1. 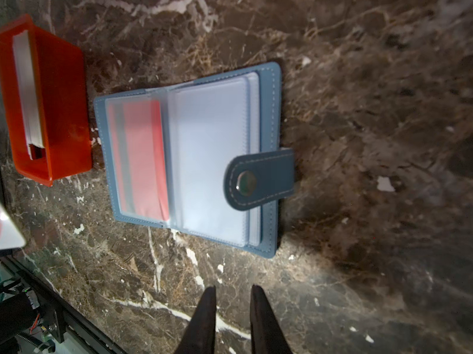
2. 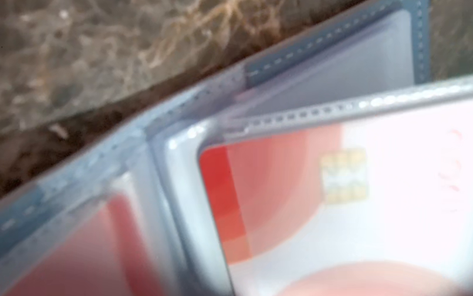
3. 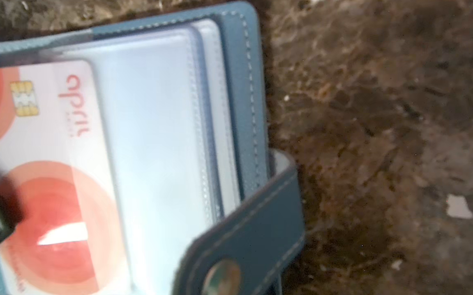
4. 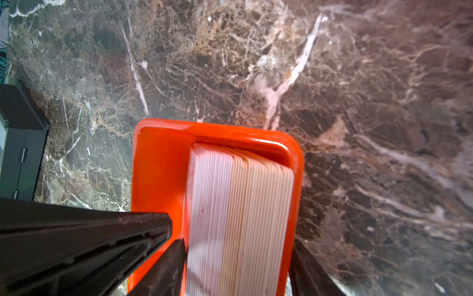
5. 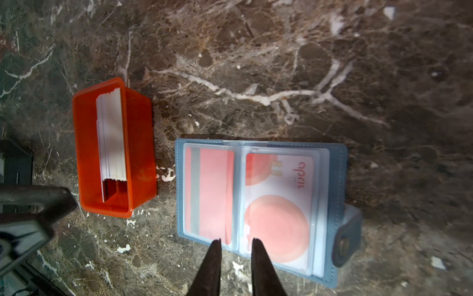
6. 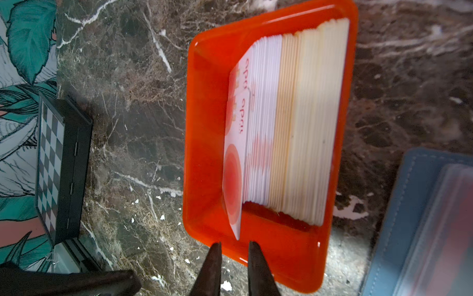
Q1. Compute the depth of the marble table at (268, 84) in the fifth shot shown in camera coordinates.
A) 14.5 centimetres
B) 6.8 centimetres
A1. A

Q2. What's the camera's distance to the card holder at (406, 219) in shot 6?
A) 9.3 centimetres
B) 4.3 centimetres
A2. A

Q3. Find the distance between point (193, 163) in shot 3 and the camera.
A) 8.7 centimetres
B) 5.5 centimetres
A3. A

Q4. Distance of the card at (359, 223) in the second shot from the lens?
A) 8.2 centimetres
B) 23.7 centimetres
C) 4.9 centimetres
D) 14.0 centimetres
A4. A

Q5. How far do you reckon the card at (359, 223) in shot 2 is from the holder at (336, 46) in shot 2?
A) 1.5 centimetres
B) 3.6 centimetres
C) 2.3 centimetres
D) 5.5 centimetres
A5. B

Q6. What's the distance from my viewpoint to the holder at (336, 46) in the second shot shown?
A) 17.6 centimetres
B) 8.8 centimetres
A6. B

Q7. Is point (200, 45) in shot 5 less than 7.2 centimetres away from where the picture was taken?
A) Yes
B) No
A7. B

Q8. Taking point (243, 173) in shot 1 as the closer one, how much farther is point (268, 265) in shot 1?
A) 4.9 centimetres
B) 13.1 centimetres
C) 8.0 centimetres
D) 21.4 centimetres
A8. A

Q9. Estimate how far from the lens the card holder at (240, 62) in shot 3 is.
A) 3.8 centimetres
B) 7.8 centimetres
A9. B

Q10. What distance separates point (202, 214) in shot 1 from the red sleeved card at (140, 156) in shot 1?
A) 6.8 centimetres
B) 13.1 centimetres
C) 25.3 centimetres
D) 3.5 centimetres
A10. A

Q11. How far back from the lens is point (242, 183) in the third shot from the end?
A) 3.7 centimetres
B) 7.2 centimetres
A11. B

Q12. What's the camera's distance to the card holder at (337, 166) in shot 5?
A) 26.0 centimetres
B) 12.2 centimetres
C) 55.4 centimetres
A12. B

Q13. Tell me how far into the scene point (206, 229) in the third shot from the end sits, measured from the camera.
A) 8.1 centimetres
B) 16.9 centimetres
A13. A

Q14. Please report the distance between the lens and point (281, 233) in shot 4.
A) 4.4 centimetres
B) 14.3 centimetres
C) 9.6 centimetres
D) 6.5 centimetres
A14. D

